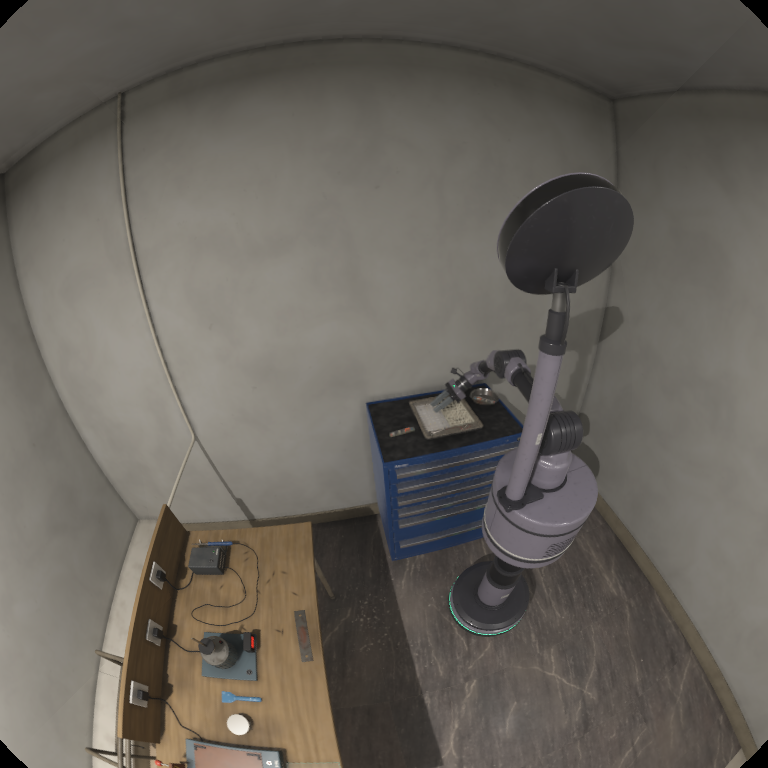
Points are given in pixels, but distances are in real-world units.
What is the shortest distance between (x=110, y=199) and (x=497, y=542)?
81.16 inches

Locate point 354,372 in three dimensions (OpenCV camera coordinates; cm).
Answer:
(-14.5, -5.7, 154.6)

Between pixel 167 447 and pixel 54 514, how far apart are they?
891 millimetres

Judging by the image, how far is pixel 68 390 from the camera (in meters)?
1.204

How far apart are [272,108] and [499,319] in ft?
4.836

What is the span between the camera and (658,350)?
128.7 cm

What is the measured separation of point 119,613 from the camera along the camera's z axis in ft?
3.601

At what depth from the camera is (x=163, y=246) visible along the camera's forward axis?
104.7cm

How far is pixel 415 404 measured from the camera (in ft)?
5.105

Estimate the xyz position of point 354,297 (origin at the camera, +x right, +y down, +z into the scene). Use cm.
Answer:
(-13.1, -38.4, 136.1)

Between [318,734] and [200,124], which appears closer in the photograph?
[318,734]

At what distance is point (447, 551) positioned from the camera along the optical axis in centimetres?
180.9

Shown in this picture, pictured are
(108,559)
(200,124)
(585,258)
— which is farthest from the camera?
(108,559)

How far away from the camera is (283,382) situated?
149.5 centimetres

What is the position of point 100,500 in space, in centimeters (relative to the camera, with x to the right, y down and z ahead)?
(-191.0, 78.5, 141.2)

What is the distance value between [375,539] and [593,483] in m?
1.529

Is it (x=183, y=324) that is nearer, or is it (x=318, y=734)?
(x=318, y=734)

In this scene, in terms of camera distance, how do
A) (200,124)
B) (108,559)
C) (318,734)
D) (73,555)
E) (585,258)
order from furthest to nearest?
(108,559)
(73,555)
(200,124)
(318,734)
(585,258)

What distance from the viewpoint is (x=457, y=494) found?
1438 mm

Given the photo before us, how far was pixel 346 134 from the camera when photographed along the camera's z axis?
3.261 ft

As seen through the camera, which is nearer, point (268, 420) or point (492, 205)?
point (492, 205)

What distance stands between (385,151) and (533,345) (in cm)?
129.3

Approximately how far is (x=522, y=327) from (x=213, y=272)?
157.1cm
